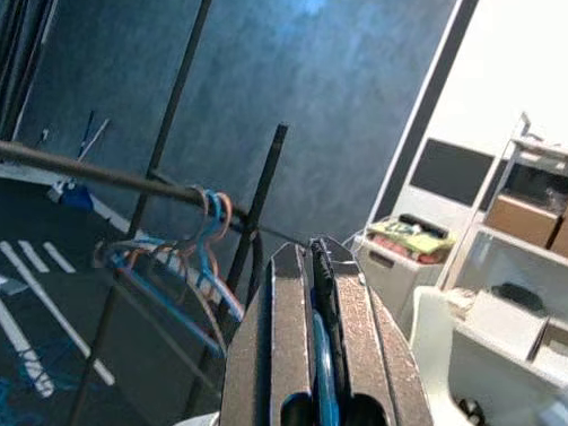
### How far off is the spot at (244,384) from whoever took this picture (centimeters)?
7.1 cm

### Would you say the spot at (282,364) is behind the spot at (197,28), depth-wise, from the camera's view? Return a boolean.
false

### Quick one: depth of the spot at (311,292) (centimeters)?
9.2 cm

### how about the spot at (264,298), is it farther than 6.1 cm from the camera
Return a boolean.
true

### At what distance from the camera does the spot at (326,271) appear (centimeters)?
9.2 cm

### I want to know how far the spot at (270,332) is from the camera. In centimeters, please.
7.6 cm

